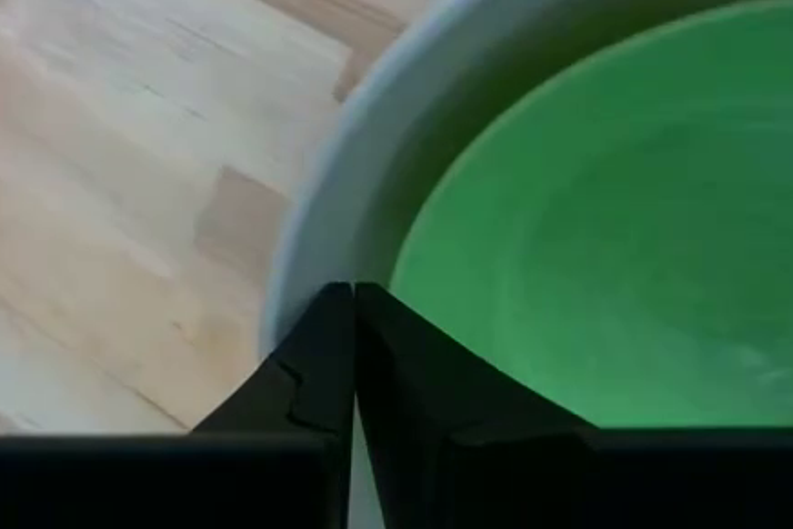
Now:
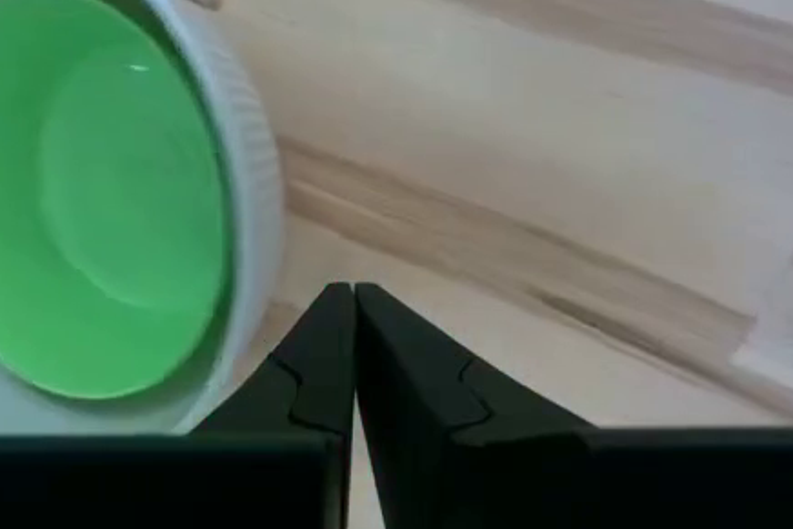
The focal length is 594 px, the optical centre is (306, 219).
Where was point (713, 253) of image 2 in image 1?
out of view
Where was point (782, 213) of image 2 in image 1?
out of view
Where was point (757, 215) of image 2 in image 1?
out of view
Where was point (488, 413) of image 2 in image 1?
on the gripper
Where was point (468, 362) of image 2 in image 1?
on the gripper
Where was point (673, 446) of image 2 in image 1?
on the gripper
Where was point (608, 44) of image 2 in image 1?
out of view
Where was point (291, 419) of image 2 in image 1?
on the gripper
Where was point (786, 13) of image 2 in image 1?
out of view
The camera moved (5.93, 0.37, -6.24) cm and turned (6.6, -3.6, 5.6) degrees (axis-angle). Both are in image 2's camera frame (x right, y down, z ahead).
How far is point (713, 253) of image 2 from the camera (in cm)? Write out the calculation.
Match in image 1: out of view, so can't triangulate
Depth by eye ≈ 16.0 cm
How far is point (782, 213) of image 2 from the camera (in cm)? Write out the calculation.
Match in image 1: out of view, so can't triangulate
Depth by eye ≈ 15.3 cm
